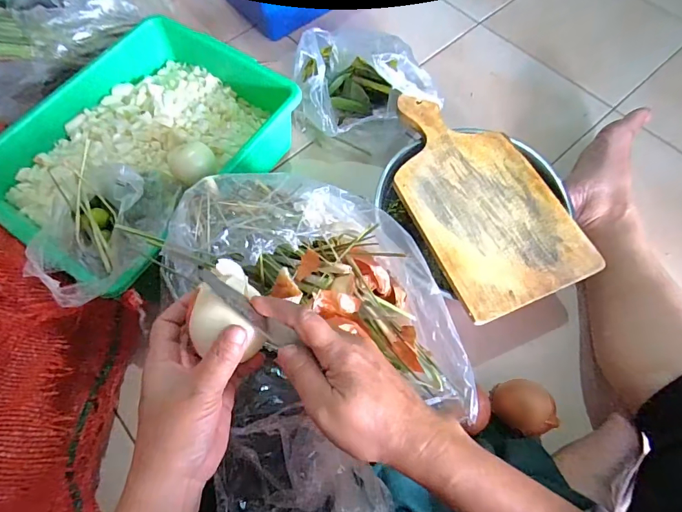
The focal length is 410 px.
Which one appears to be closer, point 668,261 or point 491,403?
point 491,403

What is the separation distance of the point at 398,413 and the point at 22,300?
441 mm

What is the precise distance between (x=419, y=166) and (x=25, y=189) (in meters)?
0.552

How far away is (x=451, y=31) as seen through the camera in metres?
0.800

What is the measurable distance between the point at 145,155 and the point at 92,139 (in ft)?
0.288

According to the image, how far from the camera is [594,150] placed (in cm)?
60.8

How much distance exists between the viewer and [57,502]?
1.453 ft

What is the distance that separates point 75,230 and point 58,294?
3.83 inches

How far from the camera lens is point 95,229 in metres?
0.490

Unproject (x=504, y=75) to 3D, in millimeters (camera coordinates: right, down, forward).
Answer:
(293, -324, 745)

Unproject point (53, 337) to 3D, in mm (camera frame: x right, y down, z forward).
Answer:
(-332, 94, 473)

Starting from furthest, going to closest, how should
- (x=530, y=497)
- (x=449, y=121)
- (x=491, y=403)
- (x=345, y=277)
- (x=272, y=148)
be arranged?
(x=449, y=121)
(x=272, y=148)
(x=491, y=403)
(x=345, y=277)
(x=530, y=497)

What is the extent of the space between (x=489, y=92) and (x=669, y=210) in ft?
1.090

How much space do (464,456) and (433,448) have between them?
2.1cm

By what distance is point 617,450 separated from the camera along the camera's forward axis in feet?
1.468

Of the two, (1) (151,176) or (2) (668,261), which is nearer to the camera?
(1) (151,176)

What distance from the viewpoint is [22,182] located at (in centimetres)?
58.0

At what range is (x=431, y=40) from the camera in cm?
78.8

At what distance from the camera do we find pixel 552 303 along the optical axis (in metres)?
0.586

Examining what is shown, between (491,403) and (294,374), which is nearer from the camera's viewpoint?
(294,374)

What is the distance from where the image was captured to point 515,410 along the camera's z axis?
48.3 centimetres

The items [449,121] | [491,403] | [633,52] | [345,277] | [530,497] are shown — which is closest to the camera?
[530,497]

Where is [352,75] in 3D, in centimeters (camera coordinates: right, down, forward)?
(2.0, -31.9, 72.8)
